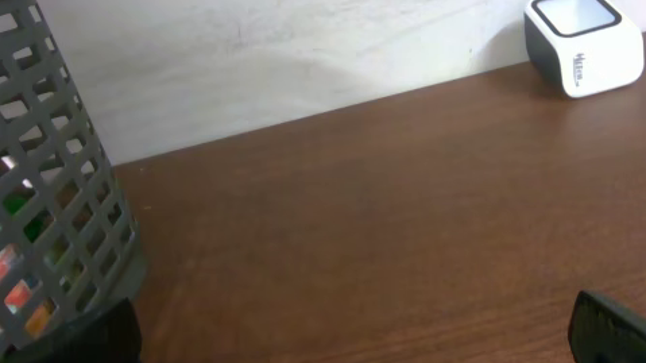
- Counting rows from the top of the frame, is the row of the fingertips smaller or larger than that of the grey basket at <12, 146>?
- larger
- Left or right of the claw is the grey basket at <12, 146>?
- left
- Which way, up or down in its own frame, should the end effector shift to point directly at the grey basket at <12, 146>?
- down
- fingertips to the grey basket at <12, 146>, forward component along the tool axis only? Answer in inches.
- 7.1in
